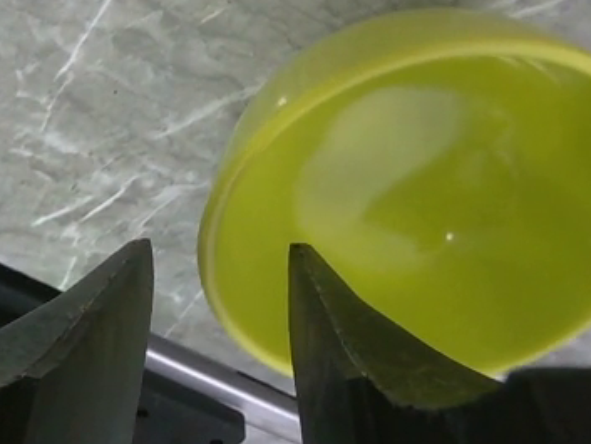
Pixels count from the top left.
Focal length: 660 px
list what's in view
A yellow-green bowl, a grey marbled surface, dark gripper fingers and a black object with a shiny metallic strip.
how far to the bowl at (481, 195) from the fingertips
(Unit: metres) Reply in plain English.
The bowl at (481, 195) is located 0.089 m from the end effector's fingertips.
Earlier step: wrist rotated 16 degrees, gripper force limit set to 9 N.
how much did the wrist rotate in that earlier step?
The wrist rotated 16 degrees.
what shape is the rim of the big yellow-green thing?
Rounded, roughly oval from here
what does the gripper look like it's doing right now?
It looks like it's about to grasp the bowl by its rim, with a finger on either side of the edge.
